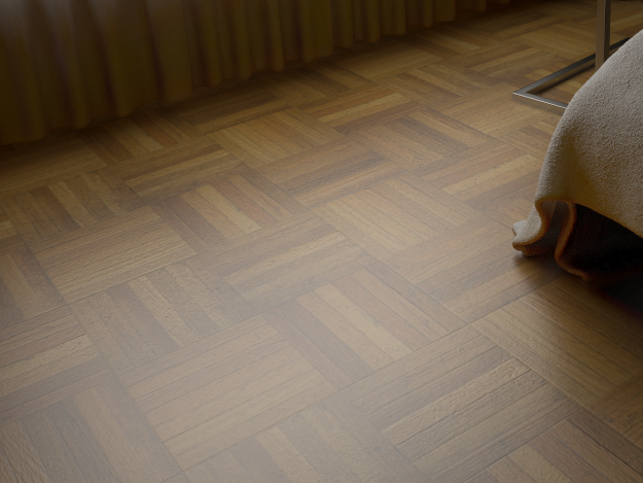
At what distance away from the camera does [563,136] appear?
57.3 inches

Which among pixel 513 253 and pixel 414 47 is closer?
pixel 513 253

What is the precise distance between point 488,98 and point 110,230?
3.40ft

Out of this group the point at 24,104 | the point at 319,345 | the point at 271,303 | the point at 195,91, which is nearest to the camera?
the point at 319,345

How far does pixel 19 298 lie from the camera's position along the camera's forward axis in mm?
1765

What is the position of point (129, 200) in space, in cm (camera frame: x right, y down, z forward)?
(-43, -9, 206)

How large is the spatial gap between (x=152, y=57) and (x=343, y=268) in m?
0.99

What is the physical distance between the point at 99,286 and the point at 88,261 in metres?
0.11

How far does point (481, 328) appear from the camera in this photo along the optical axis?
154 cm

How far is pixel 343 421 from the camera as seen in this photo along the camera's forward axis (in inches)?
54.6

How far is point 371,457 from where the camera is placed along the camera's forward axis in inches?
51.9

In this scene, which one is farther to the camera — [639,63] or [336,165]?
[336,165]

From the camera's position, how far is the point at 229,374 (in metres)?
1.51

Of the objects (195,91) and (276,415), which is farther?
(195,91)

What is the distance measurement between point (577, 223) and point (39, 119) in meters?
1.36

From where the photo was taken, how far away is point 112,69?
232 cm

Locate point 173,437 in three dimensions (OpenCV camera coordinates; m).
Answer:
(-0.21, 0.28, 1.40)

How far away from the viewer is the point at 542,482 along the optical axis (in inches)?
49.0

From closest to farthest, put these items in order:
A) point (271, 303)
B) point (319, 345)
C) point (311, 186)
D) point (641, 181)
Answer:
point (641, 181) < point (319, 345) < point (271, 303) < point (311, 186)

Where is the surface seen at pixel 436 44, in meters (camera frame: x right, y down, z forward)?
(0.36, -0.61, 2.77)

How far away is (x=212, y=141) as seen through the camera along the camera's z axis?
2.29m

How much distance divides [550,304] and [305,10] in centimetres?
131

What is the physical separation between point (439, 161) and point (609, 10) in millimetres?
528
